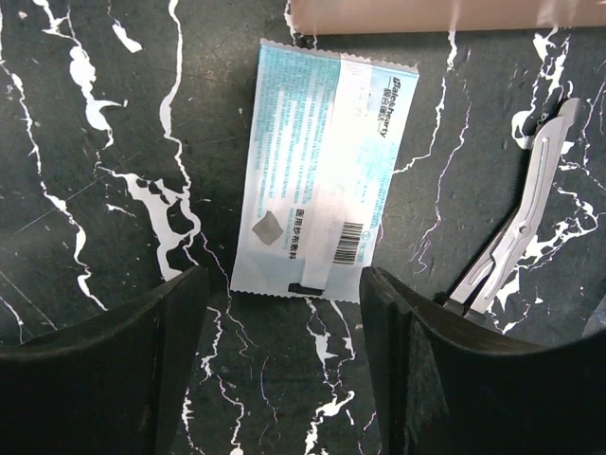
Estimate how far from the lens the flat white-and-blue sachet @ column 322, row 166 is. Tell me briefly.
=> Measured from the camera, the flat white-and-blue sachet @ column 322, row 166 is 0.148 m away.
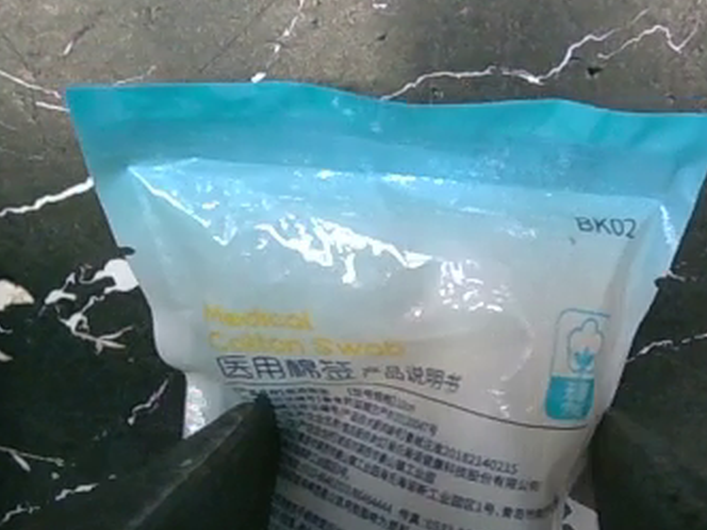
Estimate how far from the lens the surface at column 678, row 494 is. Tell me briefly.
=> Measured from the camera, the surface at column 678, row 494 is 0.099 m away.
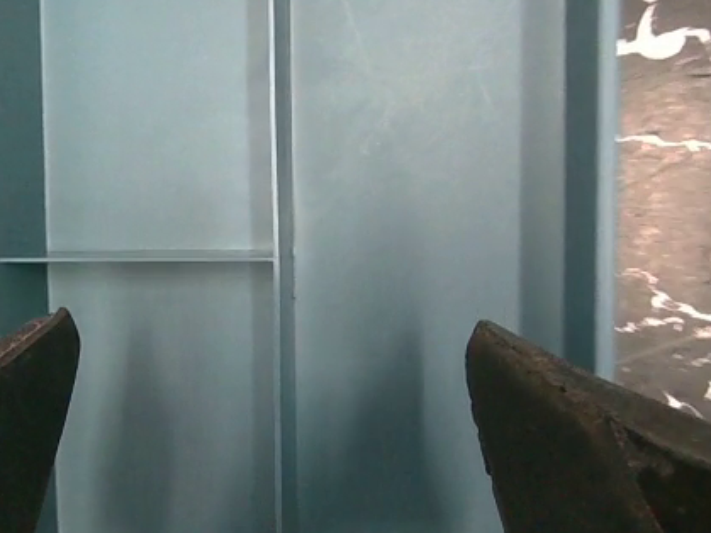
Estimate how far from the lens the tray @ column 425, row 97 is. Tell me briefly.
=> Measured from the camera, the tray @ column 425, row 97 is 0.181 m away.
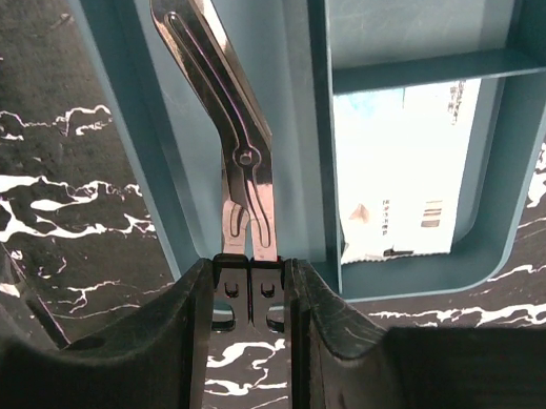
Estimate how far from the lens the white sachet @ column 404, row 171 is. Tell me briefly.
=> Measured from the camera, the white sachet @ column 404, row 171 is 0.186 m away.
